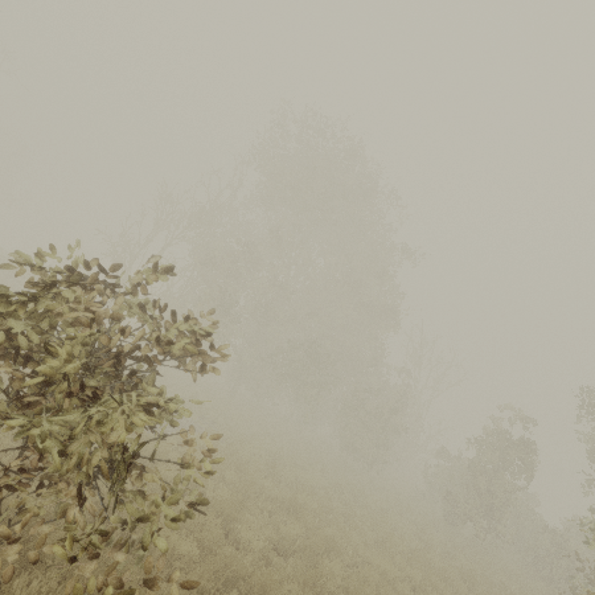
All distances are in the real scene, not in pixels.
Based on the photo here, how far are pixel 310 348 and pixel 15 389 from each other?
18.5 m

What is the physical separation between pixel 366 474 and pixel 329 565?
15.6m

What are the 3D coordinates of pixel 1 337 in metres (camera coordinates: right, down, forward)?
(-2.40, 0.34, 3.70)

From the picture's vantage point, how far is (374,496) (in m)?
16.6

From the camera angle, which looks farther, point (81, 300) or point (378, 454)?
point (378, 454)

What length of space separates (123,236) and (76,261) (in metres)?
21.4

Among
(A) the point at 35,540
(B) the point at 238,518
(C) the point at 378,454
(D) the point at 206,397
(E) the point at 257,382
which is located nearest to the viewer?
(A) the point at 35,540

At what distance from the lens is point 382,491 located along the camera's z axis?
18.8 m

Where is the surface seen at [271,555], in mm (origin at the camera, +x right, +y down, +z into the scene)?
(-468, 4947, 8021)

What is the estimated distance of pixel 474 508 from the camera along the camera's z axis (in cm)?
1798

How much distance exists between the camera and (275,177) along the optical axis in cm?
2516

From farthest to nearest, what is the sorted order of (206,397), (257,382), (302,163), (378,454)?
1. (302,163)
2. (257,382)
3. (378,454)
4. (206,397)

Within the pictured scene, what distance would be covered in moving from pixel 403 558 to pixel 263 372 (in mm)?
16091

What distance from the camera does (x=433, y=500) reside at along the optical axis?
23.1 meters

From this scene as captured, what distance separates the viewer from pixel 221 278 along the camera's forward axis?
77.1ft

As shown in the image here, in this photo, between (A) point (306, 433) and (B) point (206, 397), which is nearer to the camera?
(B) point (206, 397)

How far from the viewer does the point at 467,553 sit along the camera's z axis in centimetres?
1609

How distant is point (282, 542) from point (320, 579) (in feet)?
6.76

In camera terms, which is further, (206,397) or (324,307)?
(324,307)

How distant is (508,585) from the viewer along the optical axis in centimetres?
1406

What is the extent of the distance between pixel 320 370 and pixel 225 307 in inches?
274

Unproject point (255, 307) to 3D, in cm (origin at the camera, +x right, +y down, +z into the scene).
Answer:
(-219, 57, 2348)

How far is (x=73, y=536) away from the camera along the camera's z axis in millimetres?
3441
